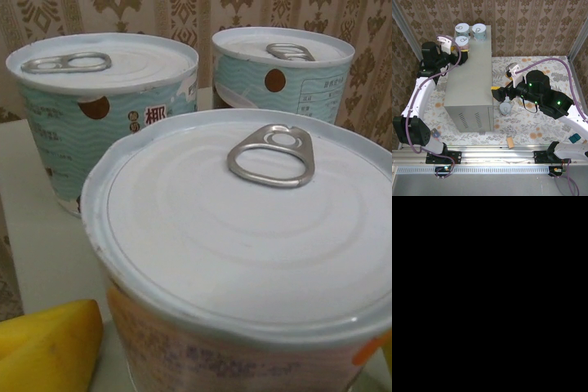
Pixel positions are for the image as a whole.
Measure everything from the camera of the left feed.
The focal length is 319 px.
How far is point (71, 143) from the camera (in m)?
0.119
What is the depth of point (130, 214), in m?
0.065
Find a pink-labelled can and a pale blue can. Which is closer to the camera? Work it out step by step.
Pink-labelled can: pixel (262, 237), depth: about 6.3 cm
Pale blue can: pixel (99, 114), depth: about 11.1 cm
Depths: 6.3 < 11.1
Closer to the camera: pink-labelled can
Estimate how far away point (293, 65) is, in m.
0.142
